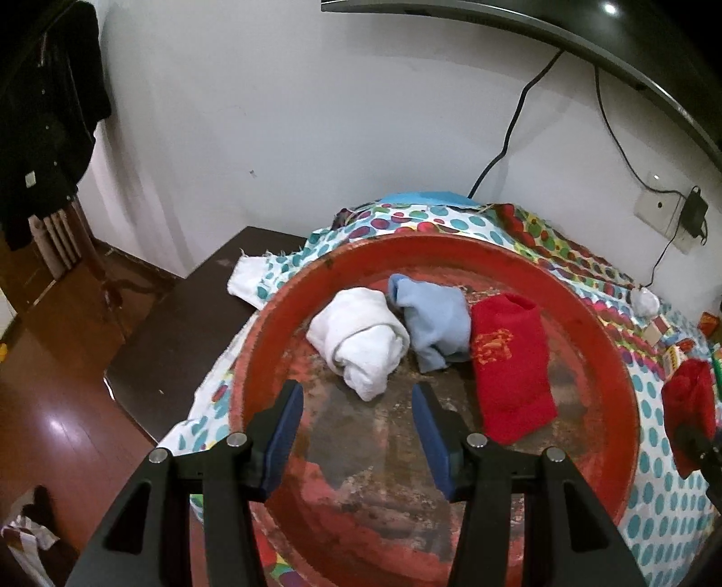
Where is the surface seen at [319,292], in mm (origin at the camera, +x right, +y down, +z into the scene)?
(-32, -16, 238)

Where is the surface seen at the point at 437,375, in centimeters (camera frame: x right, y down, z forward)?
(6.3, 4.9, 20.4)

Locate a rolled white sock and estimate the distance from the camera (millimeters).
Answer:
(361, 343), 168 millimeters

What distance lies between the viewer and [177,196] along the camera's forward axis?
676 mm

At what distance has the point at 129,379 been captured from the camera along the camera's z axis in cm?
33.0

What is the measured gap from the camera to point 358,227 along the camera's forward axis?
1.067 ft

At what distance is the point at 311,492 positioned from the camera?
143mm

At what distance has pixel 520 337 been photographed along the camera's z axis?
166 mm

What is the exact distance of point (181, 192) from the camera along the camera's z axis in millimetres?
656

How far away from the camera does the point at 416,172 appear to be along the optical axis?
15.81 inches

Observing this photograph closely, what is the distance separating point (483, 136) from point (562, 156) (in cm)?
12.7

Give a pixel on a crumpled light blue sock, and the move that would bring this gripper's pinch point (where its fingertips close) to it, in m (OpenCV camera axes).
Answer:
(435, 323), offset (0.054, -0.027, 0.053)

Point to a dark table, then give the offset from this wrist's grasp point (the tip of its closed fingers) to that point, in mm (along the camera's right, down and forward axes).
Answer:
[181,316], offset (-312, -26, 294)

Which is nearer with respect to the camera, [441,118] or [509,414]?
[509,414]

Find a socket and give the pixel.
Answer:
[663, 208]

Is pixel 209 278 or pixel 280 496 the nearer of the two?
pixel 280 496

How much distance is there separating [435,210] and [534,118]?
0.217m

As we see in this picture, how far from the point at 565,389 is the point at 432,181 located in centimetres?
35.6

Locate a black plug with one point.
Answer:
(692, 212)

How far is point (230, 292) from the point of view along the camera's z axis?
1.507ft

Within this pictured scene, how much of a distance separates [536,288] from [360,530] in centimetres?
27.6

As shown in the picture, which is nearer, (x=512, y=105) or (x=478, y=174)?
(x=512, y=105)

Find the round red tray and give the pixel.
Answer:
(622,375)
